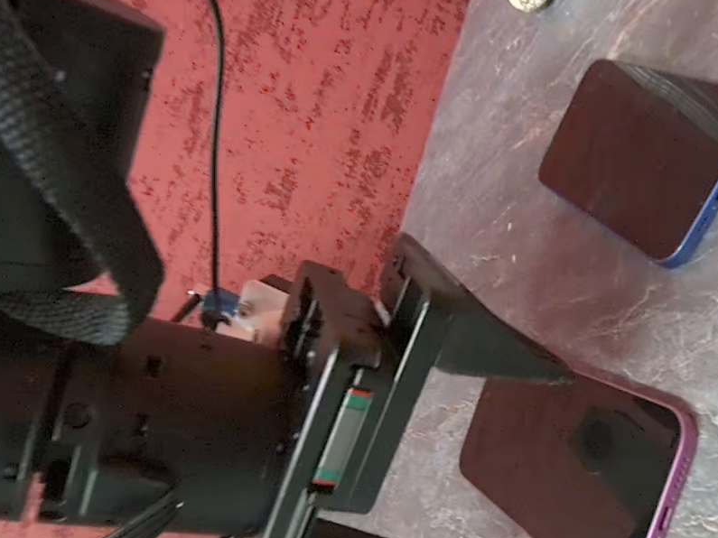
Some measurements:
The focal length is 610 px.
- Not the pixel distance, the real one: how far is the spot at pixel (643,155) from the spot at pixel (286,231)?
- ~42.7cm
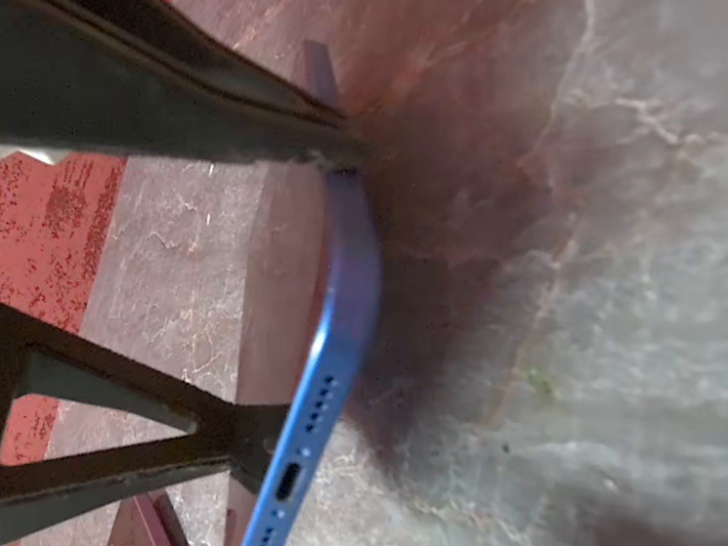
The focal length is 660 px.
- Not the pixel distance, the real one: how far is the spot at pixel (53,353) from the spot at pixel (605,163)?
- ~13.0cm
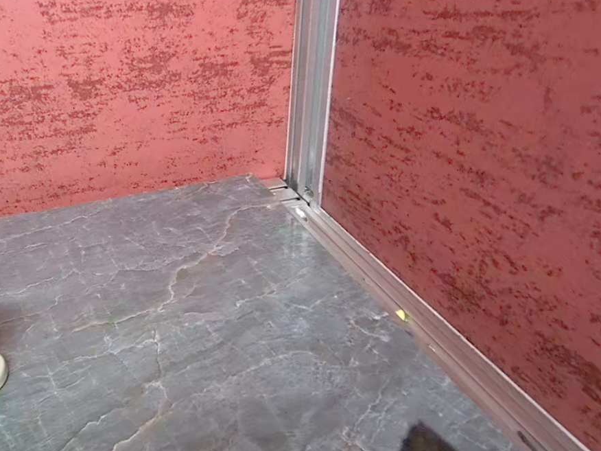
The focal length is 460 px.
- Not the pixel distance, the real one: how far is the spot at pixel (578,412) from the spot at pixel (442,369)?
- ~9.2cm
